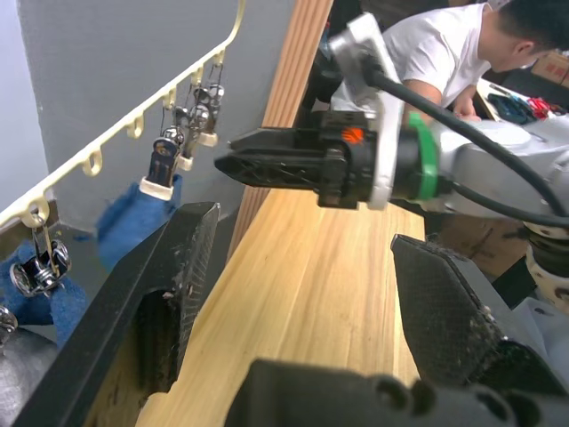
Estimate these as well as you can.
- Measure how much further back the spot at x=308, y=251 is relative to the spot at x=321, y=344. (in inches)
- 4.3 in farther.
- Estimate the distance between the camera and the spot at x=317, y=316. (in inches)
- Roughly 16.3 in from the viewpoint.
- Tell me how far into the scene the spot at x=448, y=164 sits, measured from the camera. (in inches)
- Approximately 8.6 in.
- Distance from camera: which is greater, the spot at x=413, y=302 or the spot at x=536, y=356?
- The spot at x=413, y=302 lies farther out.
- Can you tell how far the spot at x=289, y=123 is from the camera? (in inches)
- About 21.7 in from the camera.
- dist the spot at x=321, y=344 to the spot at x=448, y=164? (in inches)
- Close to 9.9 in.
- For the log: distance between the spot at x=289, y=123 and the spot at x=536, y=356? (in inches)
- Close to 20.5 in.
